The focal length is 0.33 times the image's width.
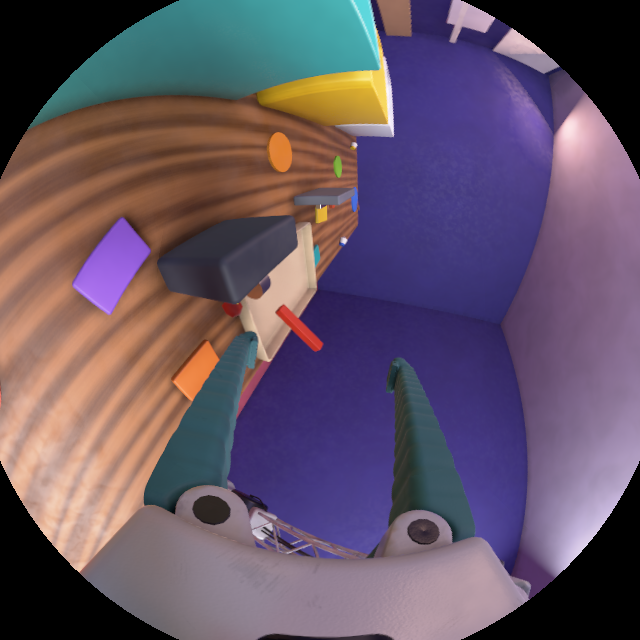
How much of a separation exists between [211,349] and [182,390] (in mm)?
84

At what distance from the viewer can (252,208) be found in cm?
34.7

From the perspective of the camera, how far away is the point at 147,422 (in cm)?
20.2

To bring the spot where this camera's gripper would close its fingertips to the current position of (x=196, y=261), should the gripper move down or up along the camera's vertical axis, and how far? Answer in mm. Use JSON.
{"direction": "up", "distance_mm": 113}

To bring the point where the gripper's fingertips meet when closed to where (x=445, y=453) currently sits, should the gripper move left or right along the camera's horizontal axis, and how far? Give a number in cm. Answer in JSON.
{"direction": "right", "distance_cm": 5.3}

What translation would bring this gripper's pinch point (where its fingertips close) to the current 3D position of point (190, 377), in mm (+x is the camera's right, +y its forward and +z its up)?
(-203, -25, -29)

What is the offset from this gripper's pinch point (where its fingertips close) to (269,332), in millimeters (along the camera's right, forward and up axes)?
(-123, 189, 30)

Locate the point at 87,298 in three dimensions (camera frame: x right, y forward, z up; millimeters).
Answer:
(-229, 115, 21)

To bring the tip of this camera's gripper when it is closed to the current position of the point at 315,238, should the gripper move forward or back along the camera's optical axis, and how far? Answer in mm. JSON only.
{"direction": "forward", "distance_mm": 366}

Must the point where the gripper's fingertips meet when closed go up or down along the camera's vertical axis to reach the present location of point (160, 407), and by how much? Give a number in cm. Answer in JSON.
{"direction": "down", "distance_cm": 6.9}

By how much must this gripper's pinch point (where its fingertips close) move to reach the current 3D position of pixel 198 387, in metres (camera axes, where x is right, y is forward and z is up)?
(-0.201, -0.007, -0.050)

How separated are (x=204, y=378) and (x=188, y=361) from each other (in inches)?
1.89

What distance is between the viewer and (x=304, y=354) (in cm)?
211.3

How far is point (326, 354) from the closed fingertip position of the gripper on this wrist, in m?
1.821

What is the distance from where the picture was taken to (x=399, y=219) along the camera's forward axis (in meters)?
1.948

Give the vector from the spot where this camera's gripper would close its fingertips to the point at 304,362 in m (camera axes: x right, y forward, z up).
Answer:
(-0.157, 1.740, -0.358)

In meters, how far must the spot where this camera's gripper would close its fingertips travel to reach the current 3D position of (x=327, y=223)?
0.613

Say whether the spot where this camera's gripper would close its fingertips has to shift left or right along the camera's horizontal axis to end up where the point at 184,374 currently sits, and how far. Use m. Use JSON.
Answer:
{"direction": "left", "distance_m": 0.205}

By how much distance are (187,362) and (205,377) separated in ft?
0.161

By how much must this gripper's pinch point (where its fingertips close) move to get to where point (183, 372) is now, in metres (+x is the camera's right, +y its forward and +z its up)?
(-0.205, -0.039, -0.018)
